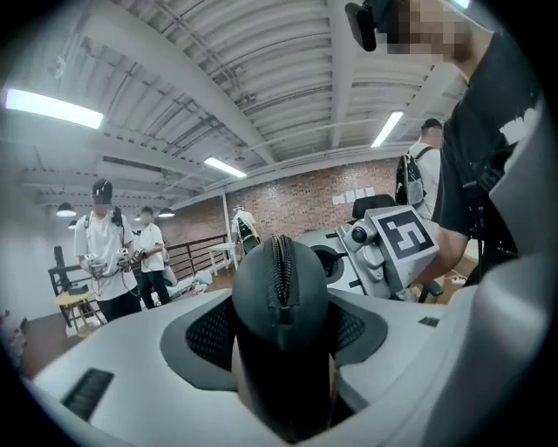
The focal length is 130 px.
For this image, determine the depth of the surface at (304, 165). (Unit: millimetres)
Its depth is about 3567 millimetres.
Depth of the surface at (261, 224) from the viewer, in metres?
That's 4.039 metres.
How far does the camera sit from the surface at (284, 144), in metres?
The camera is 3.060 metres from the surface at (284, 144).
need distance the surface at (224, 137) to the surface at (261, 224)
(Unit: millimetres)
The distance is about 2591 millimetres.
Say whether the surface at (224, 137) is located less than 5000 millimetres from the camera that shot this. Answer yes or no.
Yes
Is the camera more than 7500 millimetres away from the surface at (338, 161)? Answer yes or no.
No
